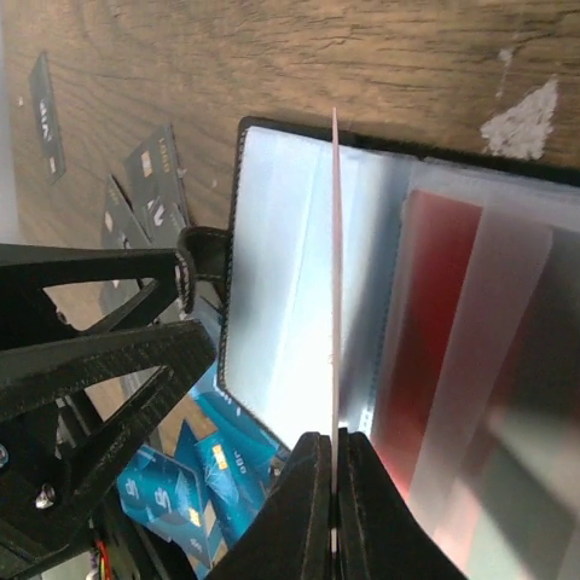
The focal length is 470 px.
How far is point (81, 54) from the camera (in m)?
0.28
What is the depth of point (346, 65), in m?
0.12
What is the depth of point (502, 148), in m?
0.10
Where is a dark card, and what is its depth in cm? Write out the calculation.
Position in the image: (44, 103)
Endpoints: (37, 60), (56, 178)
Size in the image = √((56 − 37)² + (178 − 60)²) = 120 px
True size ≈ 8.8 cm
Depth = focal length × true size ÷ size in the image = 470 × 8.8 ÷ 120 = 34.5 cm
